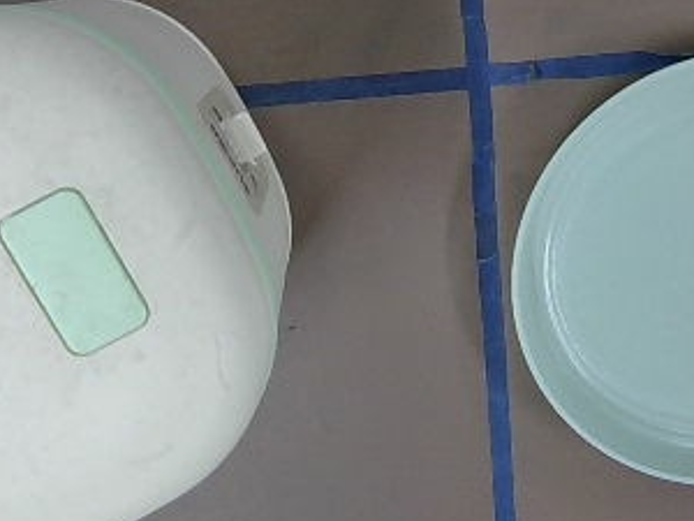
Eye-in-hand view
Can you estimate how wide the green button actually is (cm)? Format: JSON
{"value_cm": 2.6}

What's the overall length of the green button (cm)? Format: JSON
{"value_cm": 4.4}

